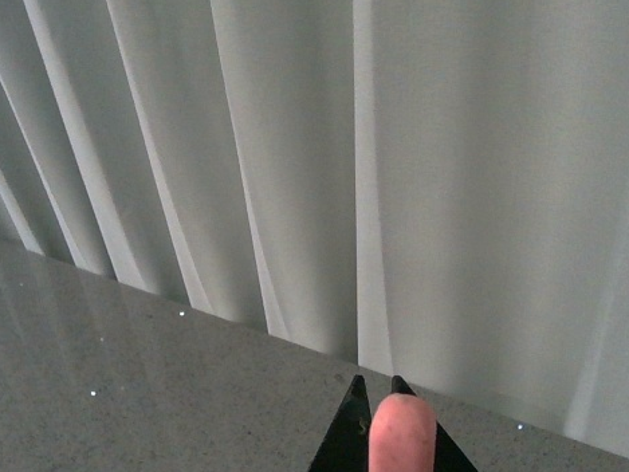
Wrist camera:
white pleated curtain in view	true
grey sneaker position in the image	can't see any grey sneaker
